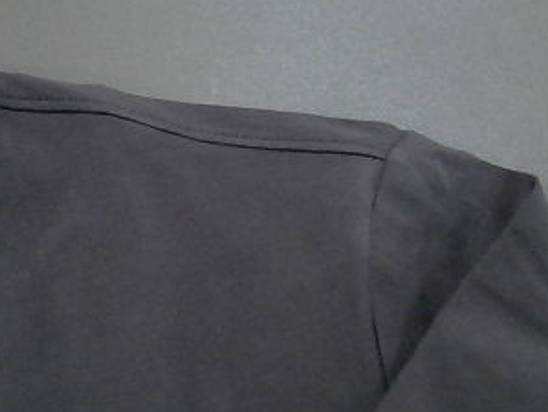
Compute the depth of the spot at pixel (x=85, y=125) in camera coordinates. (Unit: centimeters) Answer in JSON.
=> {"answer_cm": 26.5}
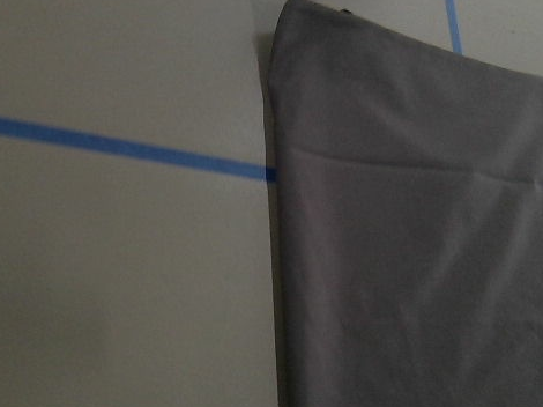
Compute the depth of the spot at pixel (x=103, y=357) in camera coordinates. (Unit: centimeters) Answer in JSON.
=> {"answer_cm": 25.0}
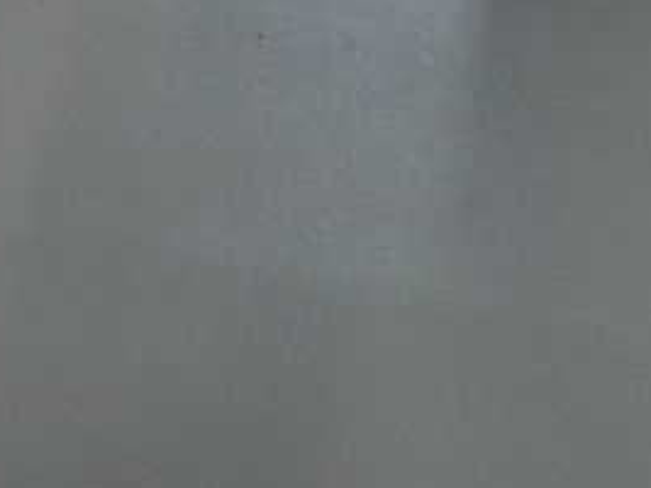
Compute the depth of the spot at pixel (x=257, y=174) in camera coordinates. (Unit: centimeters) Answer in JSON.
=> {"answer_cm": 39.5}
